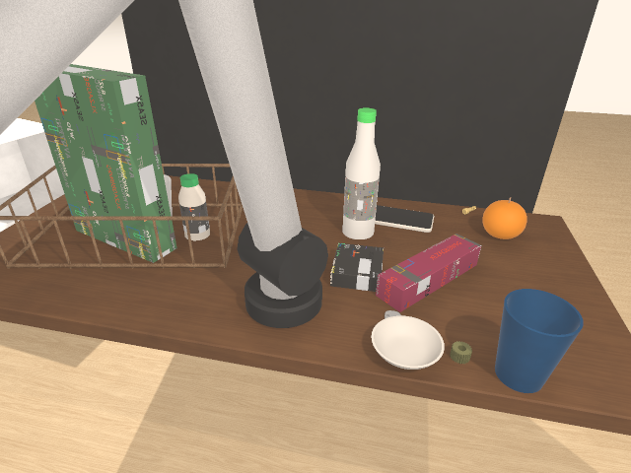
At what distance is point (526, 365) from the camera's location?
0.472 metres

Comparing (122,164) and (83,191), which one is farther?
(83,191)

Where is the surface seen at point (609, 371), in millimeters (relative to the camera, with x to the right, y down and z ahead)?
(367, 168, 530)

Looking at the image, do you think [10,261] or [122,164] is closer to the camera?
[122,164]

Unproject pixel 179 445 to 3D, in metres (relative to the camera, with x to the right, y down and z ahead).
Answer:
(-0.395, 0.610, 1.238)

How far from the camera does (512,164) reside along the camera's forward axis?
1.053 meters

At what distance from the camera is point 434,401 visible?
1379mm

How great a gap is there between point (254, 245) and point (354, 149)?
0.273 metres

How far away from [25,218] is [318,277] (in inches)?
18.21

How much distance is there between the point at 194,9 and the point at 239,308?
1.295ft

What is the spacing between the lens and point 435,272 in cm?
63.6

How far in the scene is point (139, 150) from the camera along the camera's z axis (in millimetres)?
632

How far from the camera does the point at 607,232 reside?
2.338 m

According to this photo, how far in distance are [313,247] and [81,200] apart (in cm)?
45.8

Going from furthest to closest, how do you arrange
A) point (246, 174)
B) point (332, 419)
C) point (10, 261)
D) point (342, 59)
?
point (332, 419) → point (342, 59) → point (10, 261) → point (246, 174)

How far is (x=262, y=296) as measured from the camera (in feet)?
1.943

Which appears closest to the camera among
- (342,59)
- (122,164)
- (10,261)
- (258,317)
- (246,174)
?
(246,174)

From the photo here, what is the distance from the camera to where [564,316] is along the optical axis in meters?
0.487

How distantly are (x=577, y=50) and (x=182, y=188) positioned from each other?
86.5cm

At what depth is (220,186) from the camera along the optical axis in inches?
38.83

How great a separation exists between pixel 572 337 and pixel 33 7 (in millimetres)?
562

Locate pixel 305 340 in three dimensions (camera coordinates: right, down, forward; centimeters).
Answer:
(-1.4, 13.9, 56.9)

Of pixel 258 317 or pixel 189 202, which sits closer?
pixel 258 317
